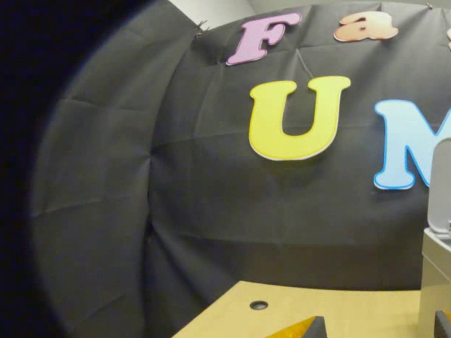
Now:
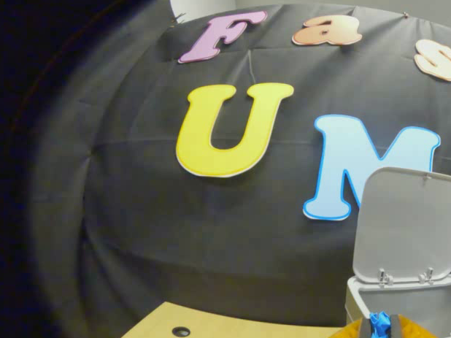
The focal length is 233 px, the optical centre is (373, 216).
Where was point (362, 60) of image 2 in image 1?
[403, 51]
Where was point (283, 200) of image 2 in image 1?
[351, 176]
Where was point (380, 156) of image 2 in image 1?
[435, 132]
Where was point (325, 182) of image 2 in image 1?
[390, 157]
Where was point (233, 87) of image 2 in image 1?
[293, 83]
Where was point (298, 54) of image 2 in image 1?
[344, 49]
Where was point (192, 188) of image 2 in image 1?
[267, 172]
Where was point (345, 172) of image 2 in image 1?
[407, 147]
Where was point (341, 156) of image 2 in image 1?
[401, 134]
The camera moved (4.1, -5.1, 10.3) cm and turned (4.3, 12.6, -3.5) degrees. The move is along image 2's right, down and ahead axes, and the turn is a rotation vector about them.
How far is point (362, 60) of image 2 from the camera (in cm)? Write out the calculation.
Match in image 1: (403, 51)
Lens distortion: too large to triangulate
Estimated depth ≈ 66.6 cm
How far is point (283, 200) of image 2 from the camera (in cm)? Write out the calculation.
Match in image 1: (351, 176)
Lens distortion: too large to triangulate
Estimated depth ≈ 63.1 cm
